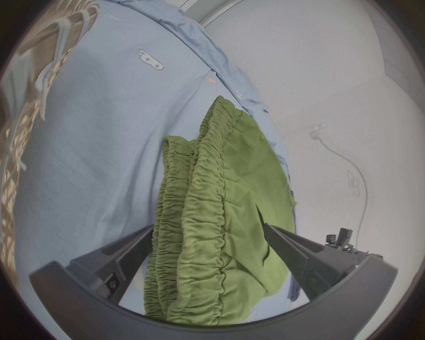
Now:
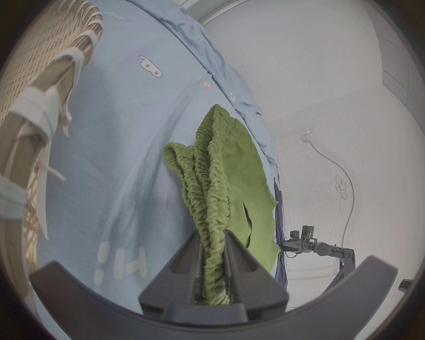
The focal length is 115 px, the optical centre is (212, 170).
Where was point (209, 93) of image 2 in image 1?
[215, 89]
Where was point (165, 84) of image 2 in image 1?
[167, 77]
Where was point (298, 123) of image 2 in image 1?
[306, 120]
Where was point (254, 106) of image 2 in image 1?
[260, 103]
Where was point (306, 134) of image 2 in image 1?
[315, 131]
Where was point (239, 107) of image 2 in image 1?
[246, 104]
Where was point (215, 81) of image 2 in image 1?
[220, 78]
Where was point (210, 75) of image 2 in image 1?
[214, 72]
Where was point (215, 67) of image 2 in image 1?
[218, 65]
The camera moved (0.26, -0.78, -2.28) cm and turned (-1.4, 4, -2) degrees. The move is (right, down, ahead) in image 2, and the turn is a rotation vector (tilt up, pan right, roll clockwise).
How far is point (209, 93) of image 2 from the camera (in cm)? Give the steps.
In image 1: (215, 89)
Lens distortion: too large to triangulate
Depth ≈ 28.6 cm
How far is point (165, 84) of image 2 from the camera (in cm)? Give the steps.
In image 1: (167, 77)
Lens distortion: too large to triangulate
Depth ≈ 15.2 cm
